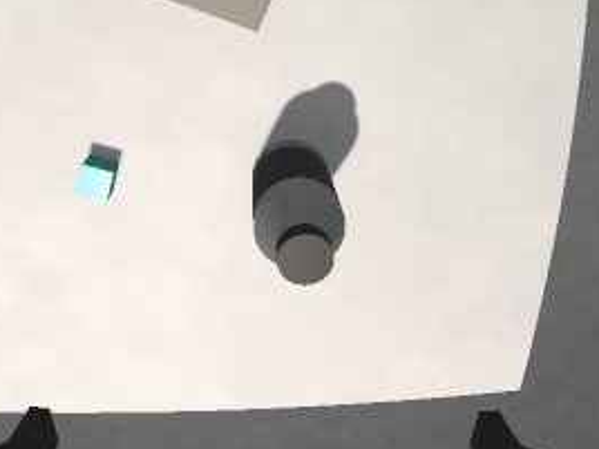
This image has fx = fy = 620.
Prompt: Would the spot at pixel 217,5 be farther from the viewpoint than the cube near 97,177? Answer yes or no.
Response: No

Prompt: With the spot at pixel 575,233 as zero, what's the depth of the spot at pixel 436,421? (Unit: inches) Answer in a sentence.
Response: The distance from the camera to the spot at pixel 436,421 minus the distance to the spot at pixel 575,233 comes out to 9.6 inches.

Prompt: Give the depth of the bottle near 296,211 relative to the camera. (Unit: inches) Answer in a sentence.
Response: The estimated depth of the bottle near 296,211 from the camera is 13.0 inches.

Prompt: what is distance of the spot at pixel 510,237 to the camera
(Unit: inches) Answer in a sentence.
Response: The distance between the lens and the spot at pixel 510,237 is 18.4 inches.

